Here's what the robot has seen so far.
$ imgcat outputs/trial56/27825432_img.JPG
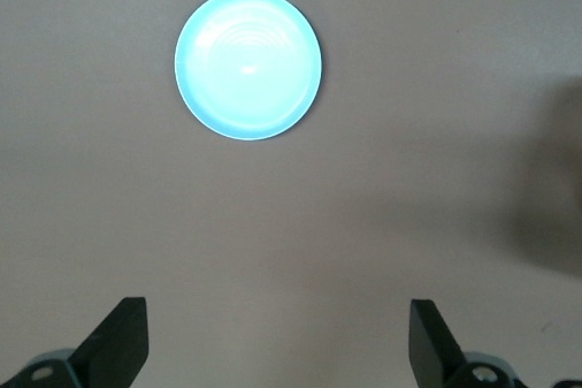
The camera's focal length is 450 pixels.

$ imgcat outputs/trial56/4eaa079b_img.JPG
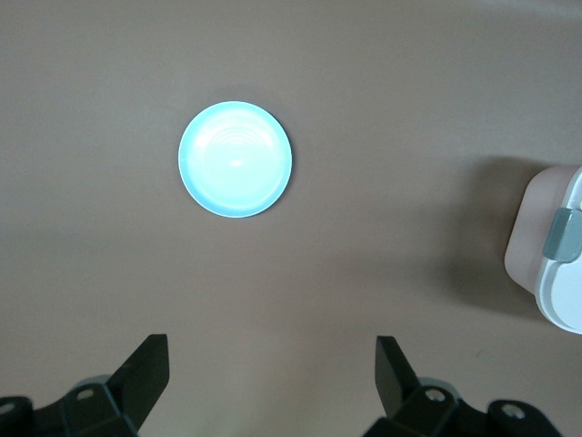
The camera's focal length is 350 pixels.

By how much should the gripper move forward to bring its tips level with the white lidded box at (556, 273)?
266 mm
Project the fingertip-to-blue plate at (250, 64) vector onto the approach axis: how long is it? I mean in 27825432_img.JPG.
416 mm
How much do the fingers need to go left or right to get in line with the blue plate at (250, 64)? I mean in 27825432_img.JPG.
62 mm to the left
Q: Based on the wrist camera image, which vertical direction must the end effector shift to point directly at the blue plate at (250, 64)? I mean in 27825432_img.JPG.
Up
